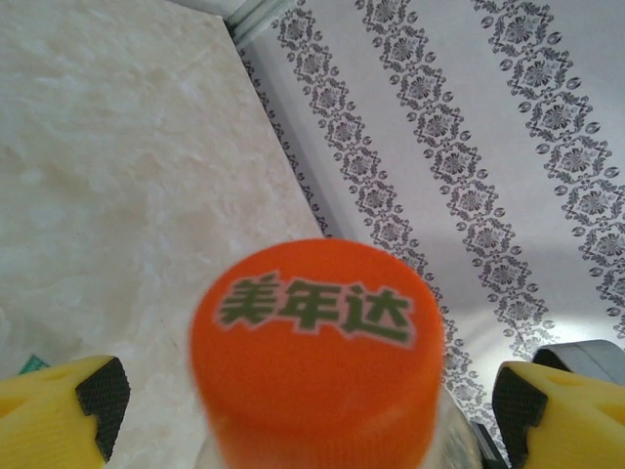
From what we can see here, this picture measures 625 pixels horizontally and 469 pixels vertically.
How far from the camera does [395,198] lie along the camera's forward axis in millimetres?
605

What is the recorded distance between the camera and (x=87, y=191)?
31.6 centimetres

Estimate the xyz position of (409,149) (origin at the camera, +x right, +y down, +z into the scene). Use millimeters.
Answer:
(155, -133, 575)

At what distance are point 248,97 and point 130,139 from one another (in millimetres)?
237

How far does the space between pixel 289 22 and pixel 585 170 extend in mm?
477

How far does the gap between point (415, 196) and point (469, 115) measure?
13.5cm

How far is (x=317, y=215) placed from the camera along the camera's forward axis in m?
0.675

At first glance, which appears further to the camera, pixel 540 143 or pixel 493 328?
pixel 493 328

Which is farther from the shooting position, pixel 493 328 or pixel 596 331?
pixel 493 328

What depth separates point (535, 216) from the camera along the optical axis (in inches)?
20.41

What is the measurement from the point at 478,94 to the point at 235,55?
13.87 inches

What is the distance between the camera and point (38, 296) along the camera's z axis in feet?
0.861

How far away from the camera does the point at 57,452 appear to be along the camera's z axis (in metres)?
0.070

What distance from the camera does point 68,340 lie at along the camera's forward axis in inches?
10.52

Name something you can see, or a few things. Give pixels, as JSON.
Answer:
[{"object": "orange cap", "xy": [317, 352]}]

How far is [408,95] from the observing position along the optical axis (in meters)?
0.556

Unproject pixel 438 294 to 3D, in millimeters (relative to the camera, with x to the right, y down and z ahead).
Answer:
(212, 91, 613)

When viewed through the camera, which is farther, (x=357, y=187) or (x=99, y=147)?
(x=357, y=187)
